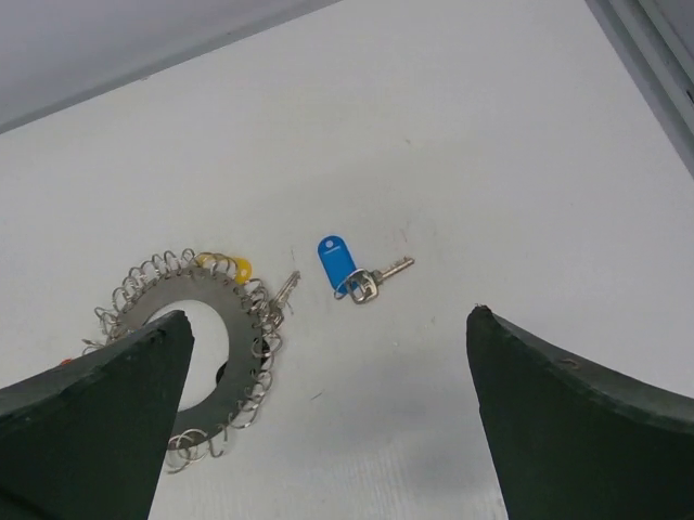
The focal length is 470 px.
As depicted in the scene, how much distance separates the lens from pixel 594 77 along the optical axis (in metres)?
0.368

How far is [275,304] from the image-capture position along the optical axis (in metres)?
0.355

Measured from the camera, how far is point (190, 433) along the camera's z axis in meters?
0.330

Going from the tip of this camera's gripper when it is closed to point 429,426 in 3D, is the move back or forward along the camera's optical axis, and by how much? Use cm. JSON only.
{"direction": "forward", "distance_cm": 15.5}

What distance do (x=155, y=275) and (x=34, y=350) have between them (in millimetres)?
125

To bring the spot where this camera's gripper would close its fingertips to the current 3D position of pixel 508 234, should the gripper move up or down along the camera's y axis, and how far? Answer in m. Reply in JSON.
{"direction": "up", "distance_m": 0.036}

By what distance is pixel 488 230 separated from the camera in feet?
1.124

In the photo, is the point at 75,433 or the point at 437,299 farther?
the point at 437,299

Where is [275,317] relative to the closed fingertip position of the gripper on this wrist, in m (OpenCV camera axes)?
(-0.047, 0.026, 0.202)

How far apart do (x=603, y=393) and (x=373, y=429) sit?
0.813ft

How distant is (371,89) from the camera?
0.410 metres

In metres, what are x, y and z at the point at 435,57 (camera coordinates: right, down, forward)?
(0.076, -0.177, 0.407)

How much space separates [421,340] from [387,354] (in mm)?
25

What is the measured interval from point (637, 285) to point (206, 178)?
344mm

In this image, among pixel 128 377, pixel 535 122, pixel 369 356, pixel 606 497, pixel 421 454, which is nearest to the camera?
pixel 606 497

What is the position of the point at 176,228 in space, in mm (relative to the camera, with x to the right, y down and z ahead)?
(-150, -29, 399)

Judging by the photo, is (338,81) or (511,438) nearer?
(511,438)

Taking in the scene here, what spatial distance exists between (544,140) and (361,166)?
0.142 meters

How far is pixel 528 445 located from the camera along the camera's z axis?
103 mm

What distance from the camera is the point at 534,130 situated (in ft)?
1.191

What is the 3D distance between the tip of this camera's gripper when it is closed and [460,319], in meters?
0.196

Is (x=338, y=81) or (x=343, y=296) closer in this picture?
(x=343, y=296)

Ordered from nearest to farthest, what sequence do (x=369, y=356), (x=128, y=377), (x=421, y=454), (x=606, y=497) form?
1. (x=606, y=497)
2. (x=128, y=377)
3. (x=421, y=454)
4. (x=369, y=356)

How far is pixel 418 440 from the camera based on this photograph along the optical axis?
11.89 inches

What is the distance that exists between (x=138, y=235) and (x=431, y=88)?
11.25 inches

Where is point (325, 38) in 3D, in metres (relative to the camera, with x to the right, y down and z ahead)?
(-0.022, -0.212, 0.441)

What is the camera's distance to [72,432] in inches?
3.08
